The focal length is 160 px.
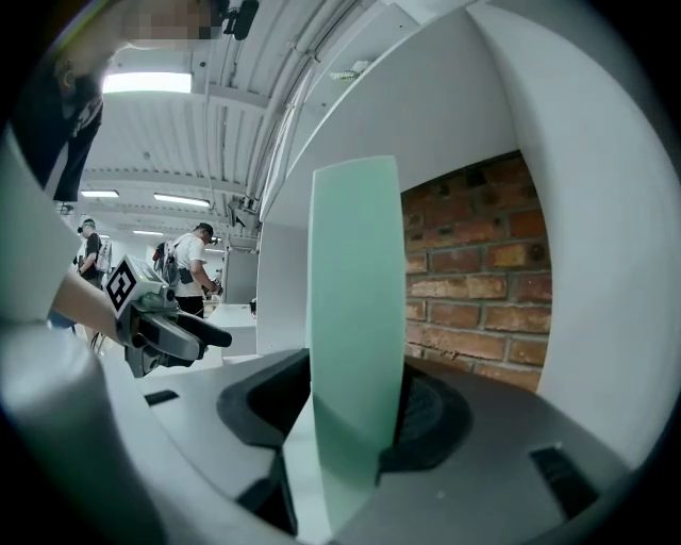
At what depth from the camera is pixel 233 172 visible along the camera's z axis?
2234 millimetres

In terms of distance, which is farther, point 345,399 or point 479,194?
point 479,194

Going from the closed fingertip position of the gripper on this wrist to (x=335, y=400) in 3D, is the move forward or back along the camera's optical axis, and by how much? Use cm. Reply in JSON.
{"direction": "back", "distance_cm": 4.1}

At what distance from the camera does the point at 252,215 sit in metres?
3.32

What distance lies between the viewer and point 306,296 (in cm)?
65.0

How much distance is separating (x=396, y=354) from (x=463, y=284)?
0.32m

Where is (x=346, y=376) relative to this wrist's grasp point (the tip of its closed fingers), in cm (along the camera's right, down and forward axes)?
(0.8, -0.7, -4.2)

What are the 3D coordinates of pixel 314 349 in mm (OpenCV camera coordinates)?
(-14, 35, 68)

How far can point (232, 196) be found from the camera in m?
2.86

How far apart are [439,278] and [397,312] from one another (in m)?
0.33

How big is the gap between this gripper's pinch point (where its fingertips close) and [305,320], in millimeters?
556

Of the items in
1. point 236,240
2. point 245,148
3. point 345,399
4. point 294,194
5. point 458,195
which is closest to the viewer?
point 345,399

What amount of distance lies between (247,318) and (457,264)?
1.37 meters

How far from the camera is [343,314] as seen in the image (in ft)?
0.22

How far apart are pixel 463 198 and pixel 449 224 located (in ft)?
0.22

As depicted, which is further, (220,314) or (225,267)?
(225,267)

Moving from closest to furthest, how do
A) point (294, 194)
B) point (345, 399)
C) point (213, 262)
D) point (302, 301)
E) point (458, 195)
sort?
point (345, 399), point (458, 195), point (294, 194), point (302, 301), point (213, 262)

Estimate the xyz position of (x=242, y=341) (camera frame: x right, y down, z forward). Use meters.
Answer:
(-0.681, 0.450, 0.916)

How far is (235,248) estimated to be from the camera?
2.90 meters

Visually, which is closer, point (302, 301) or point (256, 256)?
point (302, 301)

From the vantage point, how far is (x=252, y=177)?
6.469 ft

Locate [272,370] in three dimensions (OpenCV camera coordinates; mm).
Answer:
(-32, 43, 61)

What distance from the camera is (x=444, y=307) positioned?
321 mm

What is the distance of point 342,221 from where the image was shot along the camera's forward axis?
0.07 meters

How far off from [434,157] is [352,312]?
318 millimetres

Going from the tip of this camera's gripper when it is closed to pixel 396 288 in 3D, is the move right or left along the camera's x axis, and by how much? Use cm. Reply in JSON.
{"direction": "right", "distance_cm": 2.9}

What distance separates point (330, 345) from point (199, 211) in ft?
16.39
